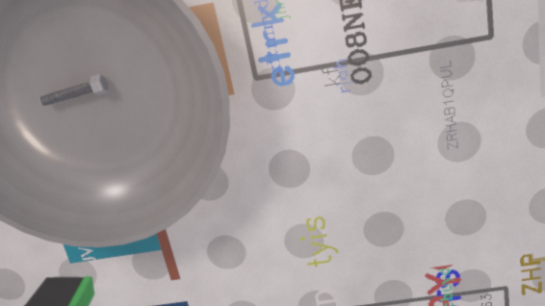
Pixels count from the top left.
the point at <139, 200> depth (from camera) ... 274mm
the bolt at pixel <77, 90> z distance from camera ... 261mm
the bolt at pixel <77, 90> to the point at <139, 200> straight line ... 58mm
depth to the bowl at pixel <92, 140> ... 276mm
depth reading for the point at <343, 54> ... 257mm
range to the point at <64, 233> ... 269mm
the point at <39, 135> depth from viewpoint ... 276mm
